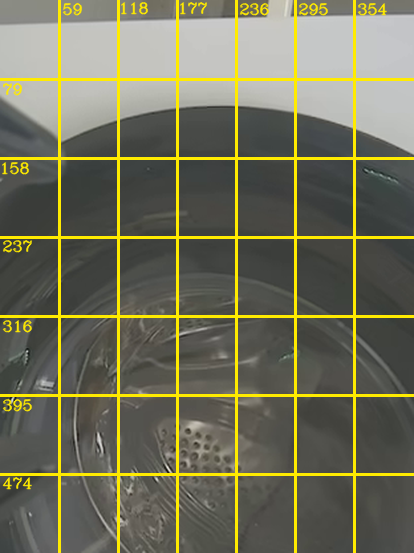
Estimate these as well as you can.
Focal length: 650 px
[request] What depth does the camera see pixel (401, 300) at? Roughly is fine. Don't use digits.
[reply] Thirty-seven centimetres
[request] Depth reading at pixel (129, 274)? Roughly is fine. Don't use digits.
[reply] Forty-four centimetres
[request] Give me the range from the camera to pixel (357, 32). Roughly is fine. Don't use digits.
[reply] Thirty-eight centimetres
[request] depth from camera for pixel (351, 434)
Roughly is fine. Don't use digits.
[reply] Forty-two centimetres
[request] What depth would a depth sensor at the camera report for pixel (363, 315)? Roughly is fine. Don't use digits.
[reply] Thirty-nine centimetres
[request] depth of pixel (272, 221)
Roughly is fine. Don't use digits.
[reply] Thirty-nine centimetres
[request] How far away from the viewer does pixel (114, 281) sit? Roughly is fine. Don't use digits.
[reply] Forty-four centimetres
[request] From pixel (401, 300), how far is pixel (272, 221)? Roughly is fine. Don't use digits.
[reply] Eight centimetres
